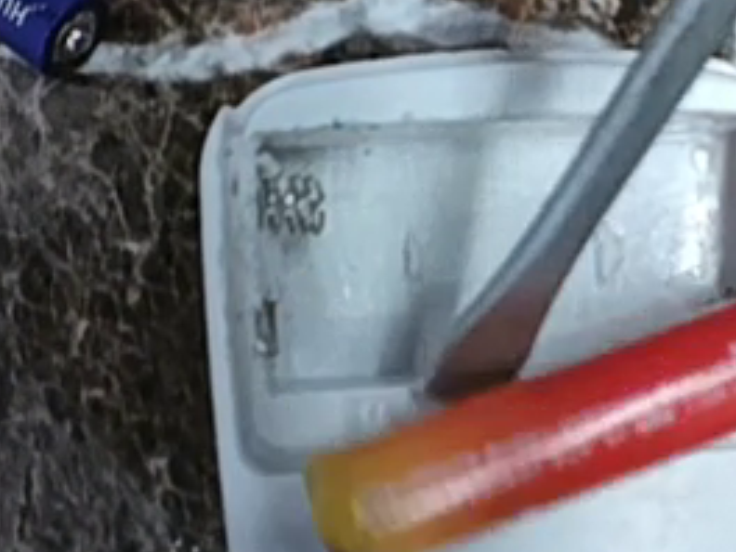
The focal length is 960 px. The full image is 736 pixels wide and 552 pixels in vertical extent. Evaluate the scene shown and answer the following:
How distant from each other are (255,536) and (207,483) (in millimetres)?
23

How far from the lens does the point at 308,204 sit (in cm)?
8.3

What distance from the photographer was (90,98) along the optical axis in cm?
10.2

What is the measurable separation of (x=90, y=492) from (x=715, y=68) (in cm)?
7.8

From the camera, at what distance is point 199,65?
99mm

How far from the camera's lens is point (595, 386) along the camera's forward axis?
7.0 centimetres

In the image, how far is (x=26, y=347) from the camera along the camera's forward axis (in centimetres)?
10.4

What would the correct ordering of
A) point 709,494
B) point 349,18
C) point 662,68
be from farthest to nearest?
point 349,18, point 709,494, point 662,68

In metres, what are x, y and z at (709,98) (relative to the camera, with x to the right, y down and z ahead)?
(0.029, -0.016, 0.079)

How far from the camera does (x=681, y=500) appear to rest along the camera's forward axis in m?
0.075

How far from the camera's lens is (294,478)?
78mm

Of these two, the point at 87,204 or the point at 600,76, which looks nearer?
the point at 600,76

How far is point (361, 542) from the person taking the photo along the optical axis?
7.1cm

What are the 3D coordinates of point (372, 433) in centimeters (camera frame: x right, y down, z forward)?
(0.0, 1.3, 7.9)

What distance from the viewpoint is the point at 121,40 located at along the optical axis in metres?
0.101

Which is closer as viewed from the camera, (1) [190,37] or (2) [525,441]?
(2) [525,441]

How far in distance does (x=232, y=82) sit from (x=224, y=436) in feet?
0.127

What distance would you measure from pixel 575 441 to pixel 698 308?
20mm

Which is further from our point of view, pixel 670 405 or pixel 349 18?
pixel 349 18

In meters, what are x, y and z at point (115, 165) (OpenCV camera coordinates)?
(-0.027, -0.012, 0.101)

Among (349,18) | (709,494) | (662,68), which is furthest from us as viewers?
(349,18)

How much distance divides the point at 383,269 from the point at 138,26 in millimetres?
42

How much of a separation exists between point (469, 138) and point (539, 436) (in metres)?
0.027
